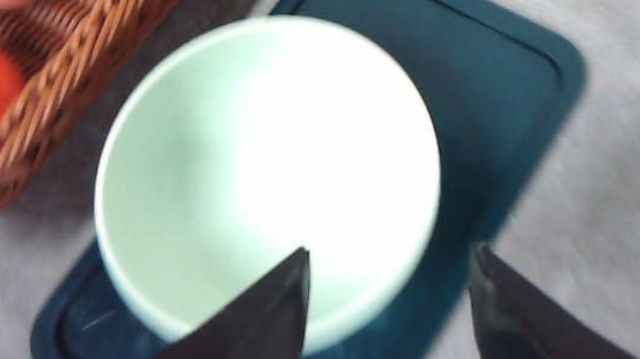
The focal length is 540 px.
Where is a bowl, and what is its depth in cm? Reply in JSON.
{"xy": [277, 135], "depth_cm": 25.4}
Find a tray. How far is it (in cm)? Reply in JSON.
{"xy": [499, 80], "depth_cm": 27.0}
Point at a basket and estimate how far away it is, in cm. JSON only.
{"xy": [72, 38], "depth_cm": 22.9}
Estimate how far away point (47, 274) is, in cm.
26.5
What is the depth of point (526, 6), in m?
0.284
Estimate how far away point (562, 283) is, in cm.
24.4
